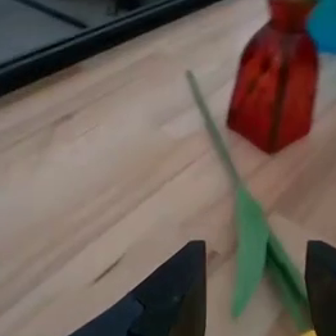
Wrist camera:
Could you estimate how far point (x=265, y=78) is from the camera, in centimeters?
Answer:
28.9
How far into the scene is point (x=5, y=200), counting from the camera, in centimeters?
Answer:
28.9
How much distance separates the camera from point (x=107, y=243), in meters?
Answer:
0.259
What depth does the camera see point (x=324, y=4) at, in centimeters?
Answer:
42.1
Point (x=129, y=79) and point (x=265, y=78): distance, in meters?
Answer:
0.157
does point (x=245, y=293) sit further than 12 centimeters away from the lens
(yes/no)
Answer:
yes
